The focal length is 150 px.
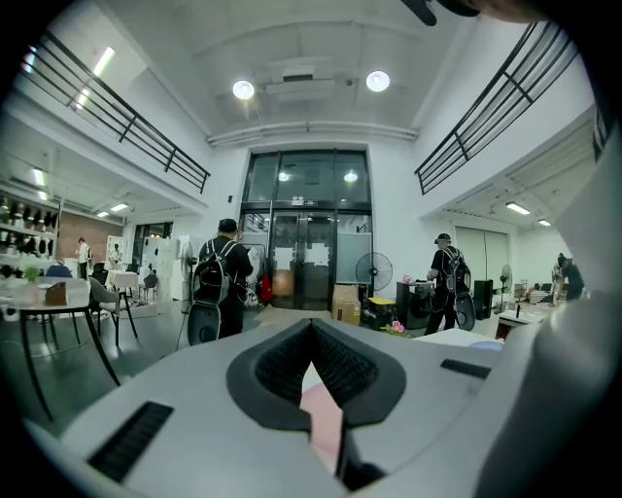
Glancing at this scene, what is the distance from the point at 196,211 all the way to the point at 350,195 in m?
4.468

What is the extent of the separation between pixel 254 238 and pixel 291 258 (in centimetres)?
119.9

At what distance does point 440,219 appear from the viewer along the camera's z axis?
11.004 ft

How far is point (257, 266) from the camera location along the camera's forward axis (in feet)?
11.723

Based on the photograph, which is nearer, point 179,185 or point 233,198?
point 179,185

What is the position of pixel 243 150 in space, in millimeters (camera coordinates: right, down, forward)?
(-2182, -3161, 4122)

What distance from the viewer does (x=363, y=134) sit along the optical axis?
3764mm

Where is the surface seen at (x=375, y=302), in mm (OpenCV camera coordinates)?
(1245, 1058, 2573)

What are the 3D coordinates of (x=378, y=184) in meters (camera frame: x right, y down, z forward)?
(1.867, -1.692, 3.646)

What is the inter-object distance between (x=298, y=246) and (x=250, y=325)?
221.2 centimetres

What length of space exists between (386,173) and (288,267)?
379.4 centimetres

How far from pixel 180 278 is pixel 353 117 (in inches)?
267.68

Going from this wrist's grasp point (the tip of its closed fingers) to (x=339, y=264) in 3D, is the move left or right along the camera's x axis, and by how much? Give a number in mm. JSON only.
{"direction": "right", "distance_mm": 766}

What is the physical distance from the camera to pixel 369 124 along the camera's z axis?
3363 mm

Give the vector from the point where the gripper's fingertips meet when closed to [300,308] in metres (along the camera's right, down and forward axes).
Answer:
(-0.248, 1.591, 3.596)

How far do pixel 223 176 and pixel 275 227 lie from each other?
2.453 meters

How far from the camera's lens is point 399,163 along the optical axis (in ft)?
11.980

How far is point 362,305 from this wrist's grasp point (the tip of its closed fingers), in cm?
365.7

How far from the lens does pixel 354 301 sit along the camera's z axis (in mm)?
2826

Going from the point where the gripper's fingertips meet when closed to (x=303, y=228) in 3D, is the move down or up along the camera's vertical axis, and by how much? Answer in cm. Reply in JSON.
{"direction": "up", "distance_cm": 54.5}

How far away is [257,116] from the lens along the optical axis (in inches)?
151.58

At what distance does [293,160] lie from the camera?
4.346 meters

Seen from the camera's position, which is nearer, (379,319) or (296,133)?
(379,319)

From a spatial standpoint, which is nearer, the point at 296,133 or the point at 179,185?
the point at 179,185

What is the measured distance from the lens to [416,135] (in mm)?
3308
